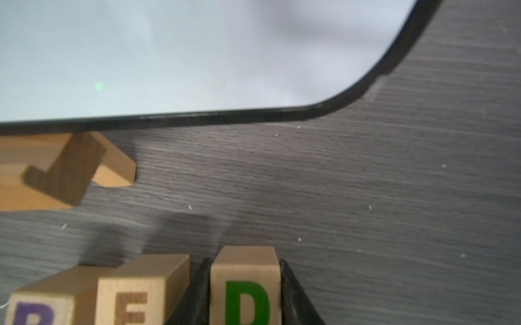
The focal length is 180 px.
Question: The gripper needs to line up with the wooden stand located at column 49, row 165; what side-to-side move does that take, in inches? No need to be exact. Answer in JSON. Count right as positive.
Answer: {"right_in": -3}

